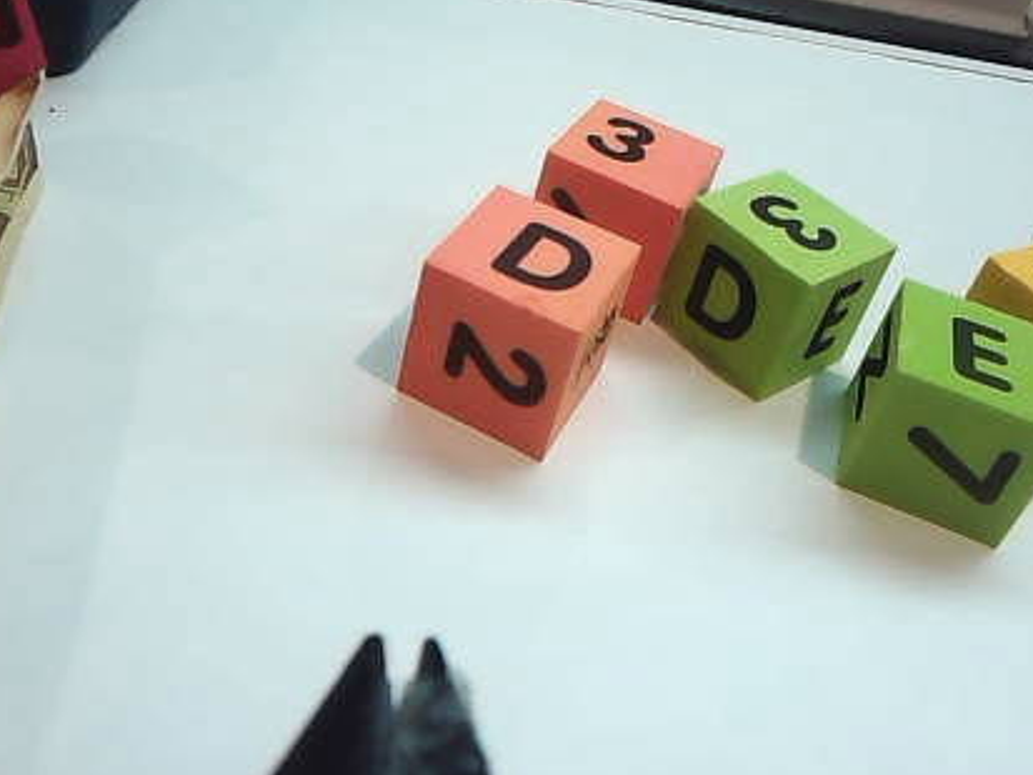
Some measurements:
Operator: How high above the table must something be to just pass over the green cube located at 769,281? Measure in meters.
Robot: 0.051 m
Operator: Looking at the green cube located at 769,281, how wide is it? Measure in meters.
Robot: 0.068 m
